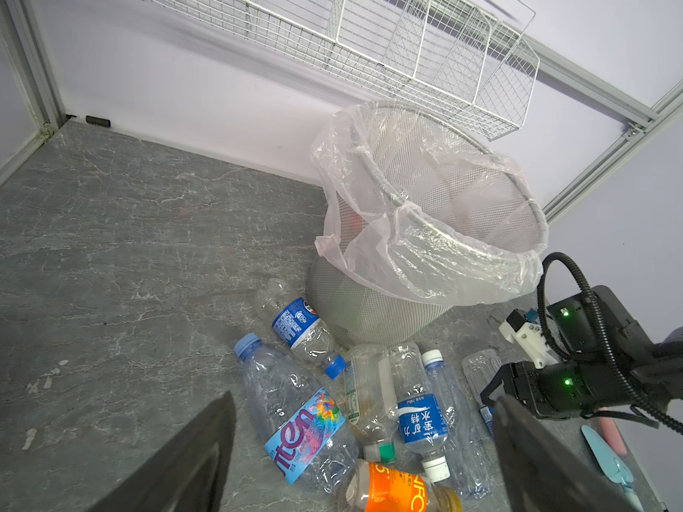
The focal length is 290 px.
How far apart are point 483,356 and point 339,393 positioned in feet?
1.006

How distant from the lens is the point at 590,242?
28.76 inches

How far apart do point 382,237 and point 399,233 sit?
16 mm

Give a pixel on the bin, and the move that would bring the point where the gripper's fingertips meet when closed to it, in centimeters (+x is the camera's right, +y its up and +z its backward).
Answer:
[361, 310], offset (2.4, -1.8, -29.2)

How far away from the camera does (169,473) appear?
6.7 centimetres

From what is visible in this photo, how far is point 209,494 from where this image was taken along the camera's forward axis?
0.084m

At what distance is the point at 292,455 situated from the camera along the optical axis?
1.042ft

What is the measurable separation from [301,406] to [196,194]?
40.0 centimetres

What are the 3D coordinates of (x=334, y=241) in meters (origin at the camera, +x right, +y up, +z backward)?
(-0.006, 0.016, -0.327)

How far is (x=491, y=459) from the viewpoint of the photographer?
0.438 m

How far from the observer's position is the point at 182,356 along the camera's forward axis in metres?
0.383

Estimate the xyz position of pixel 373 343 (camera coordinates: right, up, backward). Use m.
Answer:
(0.050, -0.124, -0.437)

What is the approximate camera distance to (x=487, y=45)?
510mm

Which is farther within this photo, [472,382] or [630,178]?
[630,178]

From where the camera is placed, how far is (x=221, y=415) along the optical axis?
8.9cm

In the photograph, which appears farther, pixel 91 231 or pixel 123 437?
pixel 91 231

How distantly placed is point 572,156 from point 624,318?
57.5 cm

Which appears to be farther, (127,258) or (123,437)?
(127,258)
